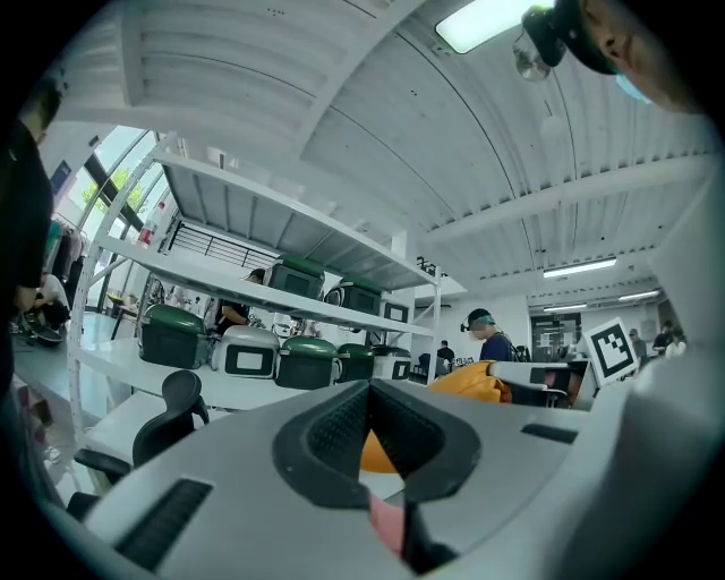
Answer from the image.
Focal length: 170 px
Q1. Pixel 454,255 is how far from the camera?
A: 1.24 meters
B: 2.58 meters
A1. B: 2.58 meters

Q2. How far is pixel 261,219 from where the picture was taken?
A: 0.13 meters
B: 0.44 meters
C: 0.24 meters
D: 0.82 meters
A2. D: 0.82 meters

Q3. How far is pixel 303,182 from me, looking through this camera?
A: 0.94 meters
B: 0.64 meters
C: 0.43 meters
D: 1.39 meters
A3. D: 1.39 meters

Q4. What depth would a depth sensor at the camera report for pixel 420,137?
A: 3.15 meters
B: 1.05 meters
C: 0.61 meters
D: 1.82 meters
A4. B: 1.05 meters

Q5. What is the depth value of pixel 281,282?
A: 0.49 meters
B: 0.78 meters
C: 0.31 meters
D: 0.20 meters
A5. B: 0.78 meters

